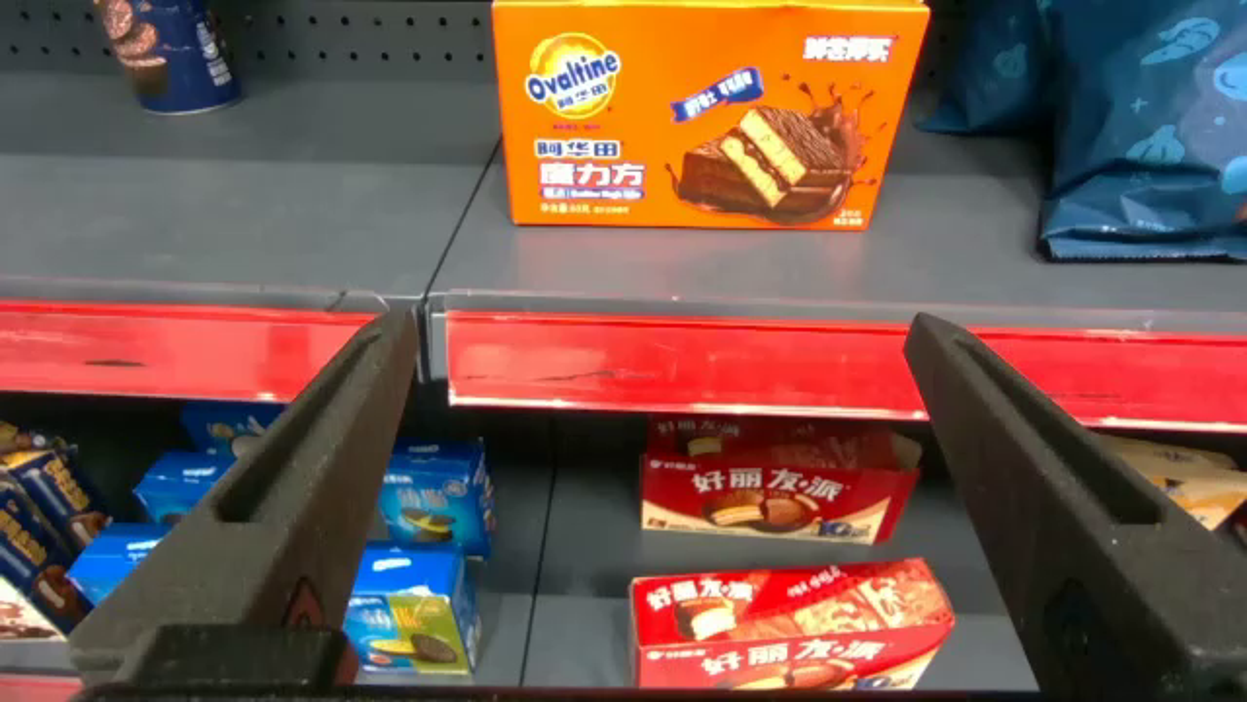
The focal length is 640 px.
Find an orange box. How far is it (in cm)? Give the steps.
Position in the image: (704, 110)
Opposite edges: (501, 115), (901, 115)
Apparent size = 901 − 501 = 400 px
Physical size ≈ 18.3 cm
Depth = focal length × physical size ÷ apparent size = 640 × 18.3 ÷ 400 = 29.3 cm
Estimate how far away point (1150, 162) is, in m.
0.286
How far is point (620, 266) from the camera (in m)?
0.296
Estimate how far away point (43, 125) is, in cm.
42.0
